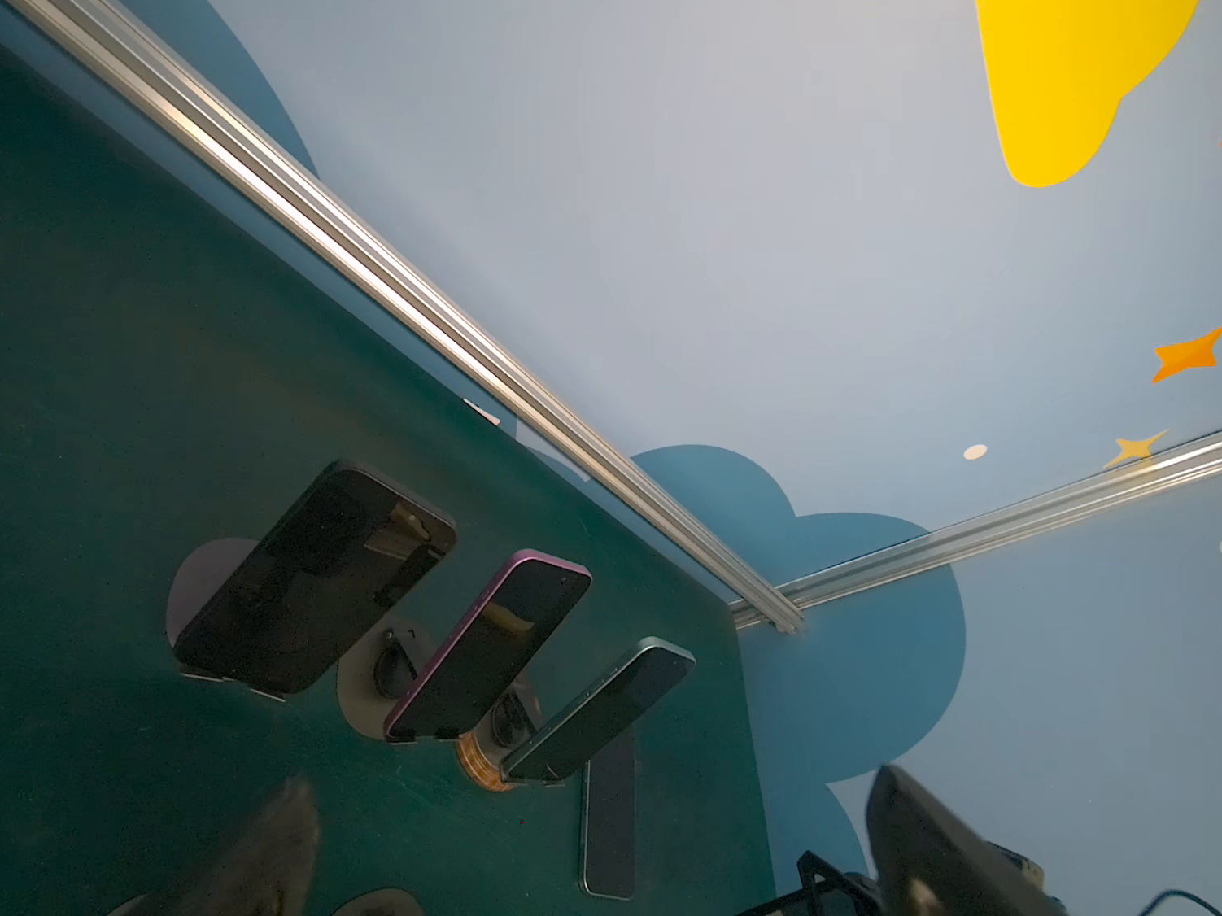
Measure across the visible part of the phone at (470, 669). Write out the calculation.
True size ≈ 14.8 cm
Edges: (415, 738), (560, 559)
Apparent size = √((560 - 415)² + (738 - 559)²) = 230 px
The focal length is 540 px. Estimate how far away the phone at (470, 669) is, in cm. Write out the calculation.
Depth = focal length × true size / apparent size = 540 × 14.8 / 230 = 34.7 cm
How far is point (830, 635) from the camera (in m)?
0.840
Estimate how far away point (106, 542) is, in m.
0.295
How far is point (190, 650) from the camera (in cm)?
27.2
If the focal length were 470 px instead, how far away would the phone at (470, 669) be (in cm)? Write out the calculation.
Depth = focal length × true size / apparent size = 470 × 14.8 / 230 = 30.2 cm
